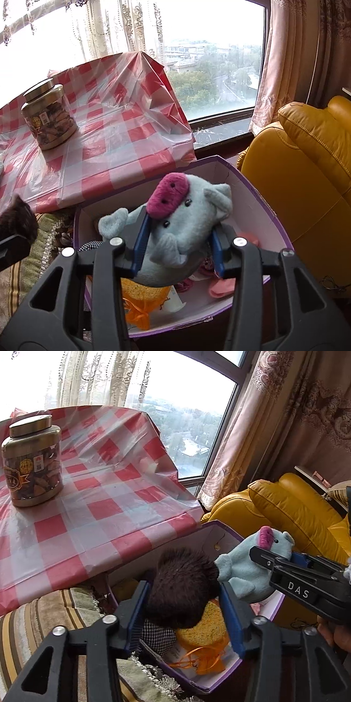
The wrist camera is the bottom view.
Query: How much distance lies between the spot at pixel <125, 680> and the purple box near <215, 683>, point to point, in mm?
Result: Approx. 150 millimeters.
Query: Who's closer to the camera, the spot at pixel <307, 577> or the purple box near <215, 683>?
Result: The spot at pixel <307, 577>.
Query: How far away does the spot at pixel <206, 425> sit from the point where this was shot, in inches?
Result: Approx. 51.1 inches.
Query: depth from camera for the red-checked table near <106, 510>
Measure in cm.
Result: Approx. 31.9 centimeters.
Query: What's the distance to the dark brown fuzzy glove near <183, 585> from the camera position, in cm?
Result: Approx. 10.0 centimeters.
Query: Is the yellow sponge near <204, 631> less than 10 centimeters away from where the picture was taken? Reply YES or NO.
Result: NO.
